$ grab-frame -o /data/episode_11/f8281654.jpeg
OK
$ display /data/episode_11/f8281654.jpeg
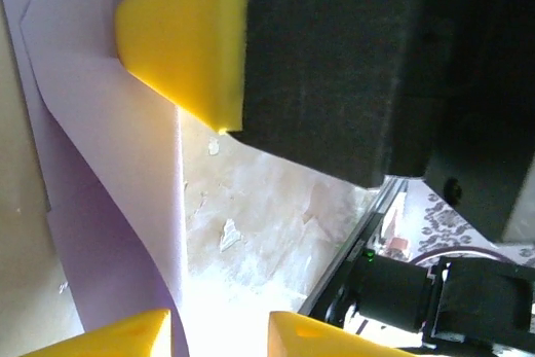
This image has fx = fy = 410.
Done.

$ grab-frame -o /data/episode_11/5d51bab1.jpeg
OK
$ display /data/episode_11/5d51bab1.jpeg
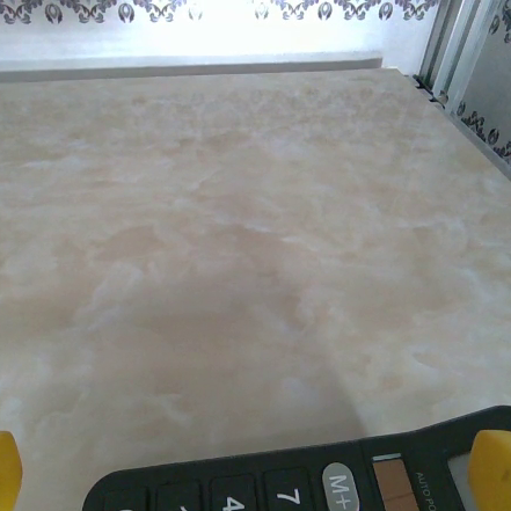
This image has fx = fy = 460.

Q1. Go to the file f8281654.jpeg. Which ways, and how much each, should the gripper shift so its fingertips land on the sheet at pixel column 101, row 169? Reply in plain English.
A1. Should be 3.0 centimetres left, 3.0 centimetres up and 2.4 centimetres forward.

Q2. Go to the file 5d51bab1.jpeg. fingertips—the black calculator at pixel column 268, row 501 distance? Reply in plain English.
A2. Estimated at 5.7 centimetres.

